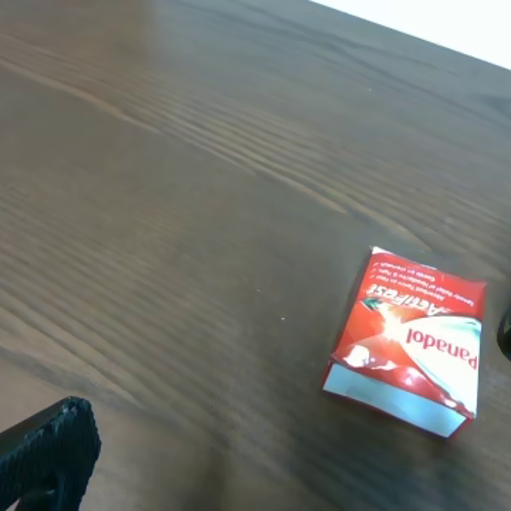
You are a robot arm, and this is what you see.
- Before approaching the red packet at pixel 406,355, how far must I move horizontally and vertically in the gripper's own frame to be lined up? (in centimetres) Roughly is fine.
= 5 right / 7 down
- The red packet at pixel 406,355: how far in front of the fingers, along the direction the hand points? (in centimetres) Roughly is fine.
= 11
